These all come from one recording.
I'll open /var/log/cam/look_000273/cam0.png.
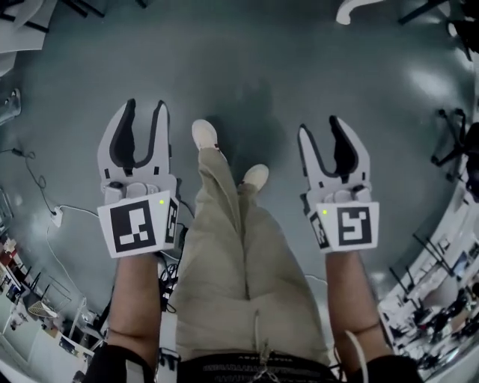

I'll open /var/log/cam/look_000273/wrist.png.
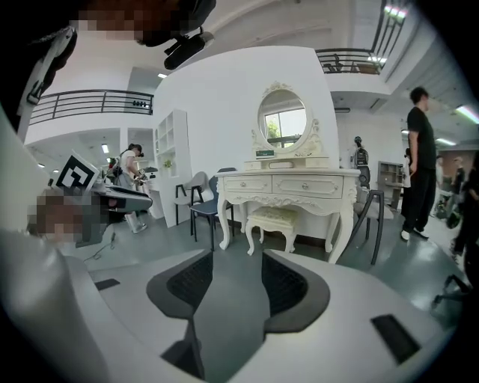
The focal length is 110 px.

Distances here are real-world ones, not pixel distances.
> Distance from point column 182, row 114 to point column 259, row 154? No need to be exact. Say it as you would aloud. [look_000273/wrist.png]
one hundred thirty-three centimetres
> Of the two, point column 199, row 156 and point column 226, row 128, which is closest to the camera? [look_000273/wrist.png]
point column 226, row 128
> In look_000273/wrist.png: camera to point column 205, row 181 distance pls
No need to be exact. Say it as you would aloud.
one hundred thirty-three centimetres
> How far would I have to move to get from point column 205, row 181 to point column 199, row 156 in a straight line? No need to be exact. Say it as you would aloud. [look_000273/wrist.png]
thirty-three centimetres
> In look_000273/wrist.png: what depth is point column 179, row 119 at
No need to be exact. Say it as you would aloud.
one hundred twenty-seven centimetres
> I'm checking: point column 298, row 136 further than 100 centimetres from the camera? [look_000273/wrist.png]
no
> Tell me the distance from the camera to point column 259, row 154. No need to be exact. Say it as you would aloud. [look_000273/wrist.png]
eighty-one centimetres
